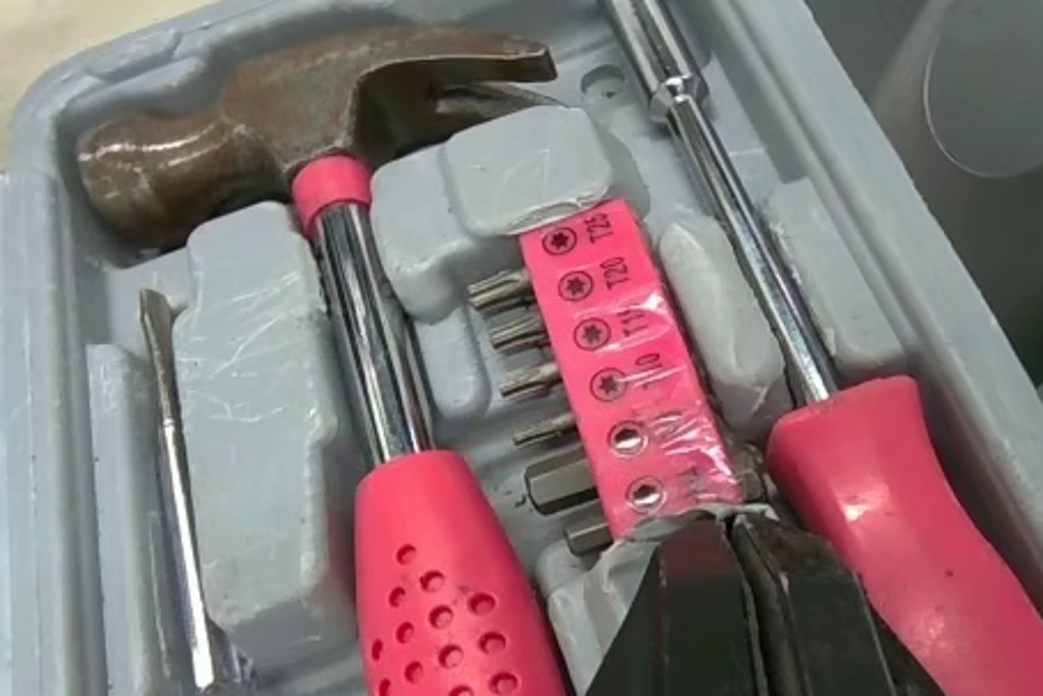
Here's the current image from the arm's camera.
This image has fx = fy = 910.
Between the pink screwdriver and the hammer, the one lying at greater depth is the hammer.
The pink bit holder appears at a camera distance of 11 cm.
